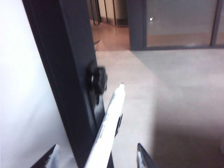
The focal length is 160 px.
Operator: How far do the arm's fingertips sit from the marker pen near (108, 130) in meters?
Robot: about 0.048 meters
